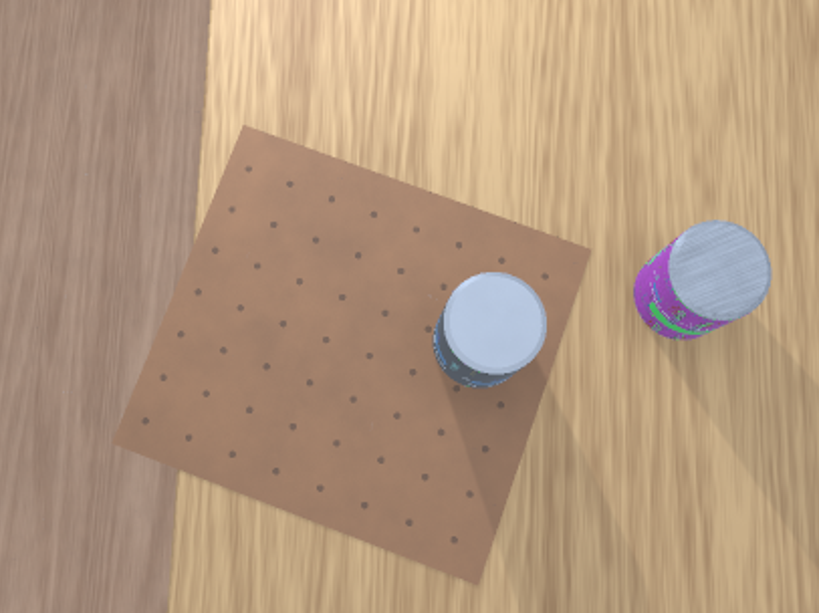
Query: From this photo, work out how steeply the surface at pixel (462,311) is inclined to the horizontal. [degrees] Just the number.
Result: 1
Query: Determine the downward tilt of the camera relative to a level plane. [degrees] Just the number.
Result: 80
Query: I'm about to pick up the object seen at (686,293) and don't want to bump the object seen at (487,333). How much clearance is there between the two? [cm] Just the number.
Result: 9
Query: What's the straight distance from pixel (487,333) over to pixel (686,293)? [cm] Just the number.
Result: 15
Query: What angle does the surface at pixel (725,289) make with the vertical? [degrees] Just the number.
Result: 90
